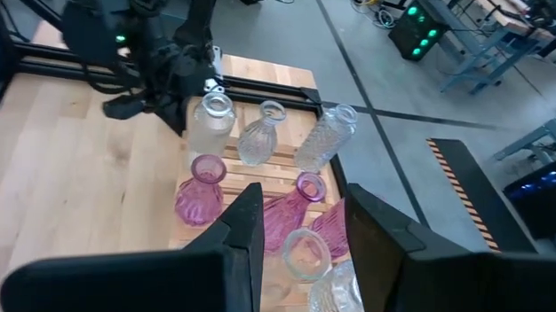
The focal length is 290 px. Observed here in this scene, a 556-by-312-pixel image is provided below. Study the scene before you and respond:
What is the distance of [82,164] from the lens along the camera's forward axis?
0.544 meters

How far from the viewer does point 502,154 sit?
278.9 cm

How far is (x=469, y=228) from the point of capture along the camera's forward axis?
2.115 m

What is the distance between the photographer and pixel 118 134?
23.86 inches

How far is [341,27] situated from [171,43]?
11.023ft

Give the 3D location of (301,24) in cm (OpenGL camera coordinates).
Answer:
(25.1, 140.8, -305.9)

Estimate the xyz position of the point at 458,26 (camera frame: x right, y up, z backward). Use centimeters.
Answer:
(194.5, 139.9, -307.0)

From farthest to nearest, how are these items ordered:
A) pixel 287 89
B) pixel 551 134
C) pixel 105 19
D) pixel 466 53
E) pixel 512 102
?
pixel 512 102 > pixel 466 53 > pixel 551 134 > pixel 287 89 > pixel 105 19

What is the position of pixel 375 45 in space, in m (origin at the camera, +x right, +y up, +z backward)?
(1.135, 1.291, -3.345)

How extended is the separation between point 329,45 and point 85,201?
2.904 m

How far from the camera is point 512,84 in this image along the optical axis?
13.513 feet

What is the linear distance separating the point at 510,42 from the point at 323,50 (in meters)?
1.917

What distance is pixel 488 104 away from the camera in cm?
345.5

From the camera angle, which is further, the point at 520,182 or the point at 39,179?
the point at 520,182

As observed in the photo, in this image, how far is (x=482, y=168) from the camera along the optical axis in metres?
2.629

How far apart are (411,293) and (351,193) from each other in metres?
0.043

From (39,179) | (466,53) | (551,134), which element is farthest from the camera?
(466,53)

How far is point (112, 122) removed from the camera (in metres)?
0.618

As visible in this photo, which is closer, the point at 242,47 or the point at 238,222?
the point at 238,222

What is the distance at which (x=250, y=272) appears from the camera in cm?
7.6

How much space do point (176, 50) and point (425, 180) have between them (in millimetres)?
2299

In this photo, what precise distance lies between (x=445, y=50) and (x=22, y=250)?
156.69 inches

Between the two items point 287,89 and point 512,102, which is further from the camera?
point 512,102
